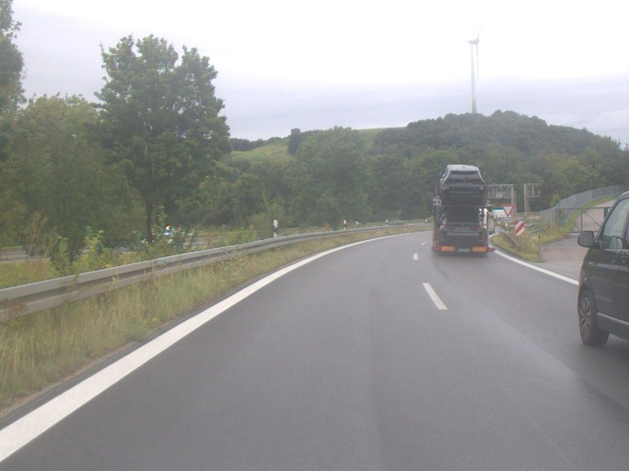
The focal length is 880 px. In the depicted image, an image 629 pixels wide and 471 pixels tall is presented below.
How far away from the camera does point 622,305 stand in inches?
384

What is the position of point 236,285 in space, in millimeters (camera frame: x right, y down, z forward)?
(-1660, 998, 18660)

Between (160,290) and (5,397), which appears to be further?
(160,290)

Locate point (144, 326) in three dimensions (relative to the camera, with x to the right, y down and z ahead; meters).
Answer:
(-2.18, 1.11, 11.36)

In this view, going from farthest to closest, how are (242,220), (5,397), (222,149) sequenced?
(222,149), (242,220), (5,397)

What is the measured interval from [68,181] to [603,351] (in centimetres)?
5966

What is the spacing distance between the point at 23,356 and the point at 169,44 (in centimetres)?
3051

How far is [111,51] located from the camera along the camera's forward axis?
37.6m

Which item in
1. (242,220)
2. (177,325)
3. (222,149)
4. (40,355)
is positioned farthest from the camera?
(222,149)

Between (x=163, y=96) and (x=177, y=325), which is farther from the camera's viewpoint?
(x=163, y=96)

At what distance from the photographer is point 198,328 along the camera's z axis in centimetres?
1197

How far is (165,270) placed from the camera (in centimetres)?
1391

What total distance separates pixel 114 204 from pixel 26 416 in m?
62.0

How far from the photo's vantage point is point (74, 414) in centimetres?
684

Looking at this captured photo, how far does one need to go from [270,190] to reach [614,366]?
2435 centimetres

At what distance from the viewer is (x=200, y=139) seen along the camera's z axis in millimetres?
38276

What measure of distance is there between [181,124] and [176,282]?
24802 millimetres

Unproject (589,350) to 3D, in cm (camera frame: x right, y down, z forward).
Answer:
(332, 132, 1049)

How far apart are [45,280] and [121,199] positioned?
6635 centimetres

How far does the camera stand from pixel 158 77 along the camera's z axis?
35.6 metres

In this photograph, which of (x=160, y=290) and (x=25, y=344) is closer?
(x=25, y=344)

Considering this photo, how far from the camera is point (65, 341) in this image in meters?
8.87

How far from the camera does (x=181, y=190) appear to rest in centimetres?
3590
